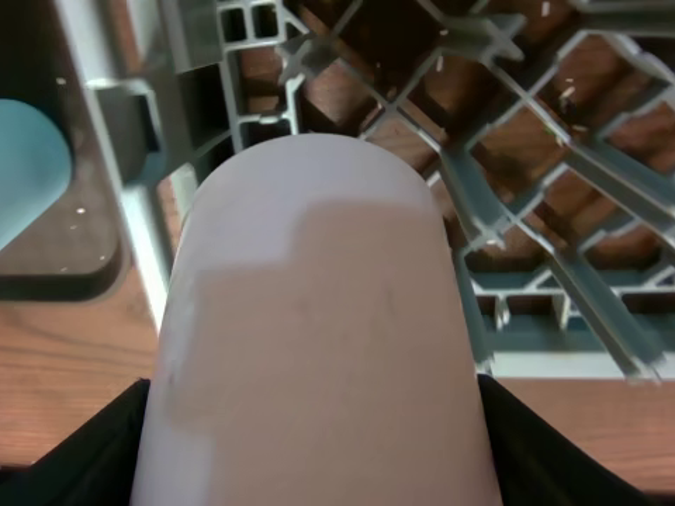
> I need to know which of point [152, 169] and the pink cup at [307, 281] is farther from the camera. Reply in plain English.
Between point [152, 169] and the pink cup at [307, 281], the more distant from the lens is point [152, 169].
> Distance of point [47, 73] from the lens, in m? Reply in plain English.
Relative to the camera, point [47, 73] sits at a depth of 0.215 meters.
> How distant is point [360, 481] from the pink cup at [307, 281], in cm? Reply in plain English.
From the pink cup at [307, 281] to point [360, 481] it is 3.2 centimeters.
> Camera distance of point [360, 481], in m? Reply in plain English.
The distance between the lens and point [360, 481] is 0.065 meters.
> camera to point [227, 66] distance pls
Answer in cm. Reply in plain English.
From the viewpoint of this photo, point [227, 66] is 19.4 centimeters away.
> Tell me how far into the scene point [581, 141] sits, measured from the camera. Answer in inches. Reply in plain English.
From where the picture was taken, point [581, 141] is about 7.8 inches away.
